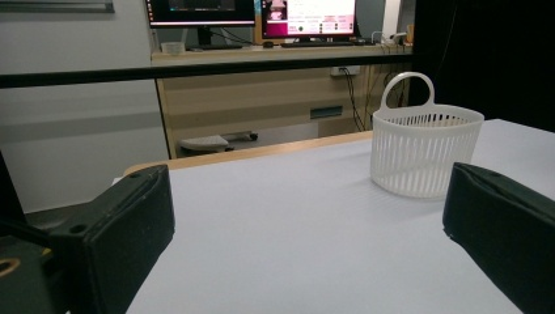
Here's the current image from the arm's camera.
In the comparison between the surface at <365, 107> and the surface at <176, 206>, the closer to the camera is the surface at <176, 206>.
distance from the surface at <176, 206> to the surface at <96, 106> is roughly 1.17 metres
Relative to the camera, the surface at <291, 100> sits at a depth of 1.59 metres.
Of the surface at <96, 106> and the surface at <343, 85>, the lower depth value goes to the surface at <96, 106>.
